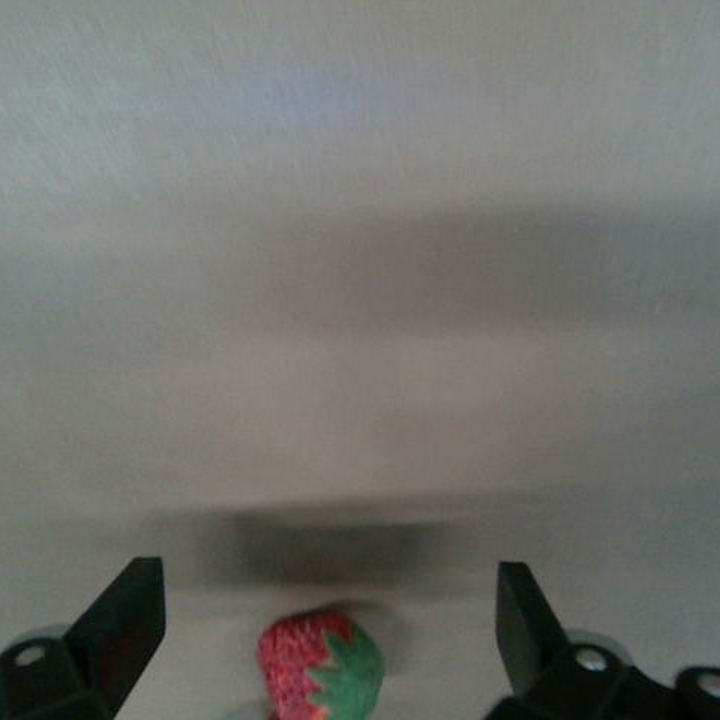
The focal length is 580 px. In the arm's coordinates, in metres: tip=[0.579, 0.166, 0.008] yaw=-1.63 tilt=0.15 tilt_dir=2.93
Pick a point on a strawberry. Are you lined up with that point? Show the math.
Strawberry: pixel (321, 666)
Going straight down, the gripper lands at: (339, 549)
Gap right in the image ≈ -0.005 m
Gap up in the image ≈ -0.028 m
Image right, in the arm's axes = (cos(yaw), sin(yaw)) = (cos(-1.63), sin(-1.63)) = (-0.059, -0.998)
Image up, in the arm's axes = (-sin(yaw), cos(yaw)) = (0.998, -0.059)
Move = gap right · image right + gap up · image up = -0.005 · (-0.059, -0.998) + (-0.028) · (0.998, -0.059) = (-0.028, 0.007) m
Target = tip + move = (0.579, 0.166) + (-0.028, 0.007) = (0.551, 0.173) m
Length of the move = √((-0.028)² + 0.007²) = 0.029 m
Lined up (within 0.02 m)? 0.029 ≥ 0.02, so no
